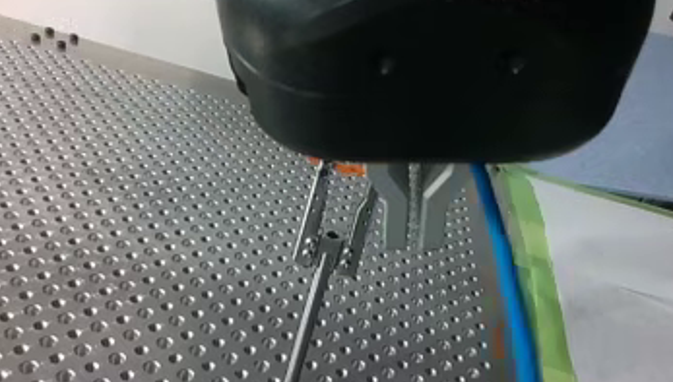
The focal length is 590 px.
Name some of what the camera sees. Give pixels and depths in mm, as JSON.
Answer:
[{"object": "clip", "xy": [330, 245], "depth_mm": 289}]

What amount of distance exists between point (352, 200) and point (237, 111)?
7.62 inches

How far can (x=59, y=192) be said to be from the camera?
18.48 inches

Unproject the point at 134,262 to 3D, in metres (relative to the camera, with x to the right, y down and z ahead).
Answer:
(-0.140, 0.050, 0.420)

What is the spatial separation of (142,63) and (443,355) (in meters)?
0.517

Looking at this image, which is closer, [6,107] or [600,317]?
[600,317]

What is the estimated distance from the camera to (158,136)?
0.580 meters

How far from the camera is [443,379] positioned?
38.8 cm

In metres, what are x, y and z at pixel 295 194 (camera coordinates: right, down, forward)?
(-0.038, 0.004, 0.548)

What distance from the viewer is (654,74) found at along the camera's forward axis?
3.227 feet

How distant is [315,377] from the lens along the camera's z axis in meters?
0.366

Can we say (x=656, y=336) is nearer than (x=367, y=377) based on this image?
No

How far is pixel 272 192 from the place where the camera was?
0.543 m

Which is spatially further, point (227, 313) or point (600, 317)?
point (600, 317)

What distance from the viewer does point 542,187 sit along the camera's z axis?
0.705 m

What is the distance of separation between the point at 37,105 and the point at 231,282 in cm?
29.4

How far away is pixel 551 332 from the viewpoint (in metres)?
0.459

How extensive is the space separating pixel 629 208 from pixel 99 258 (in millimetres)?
607
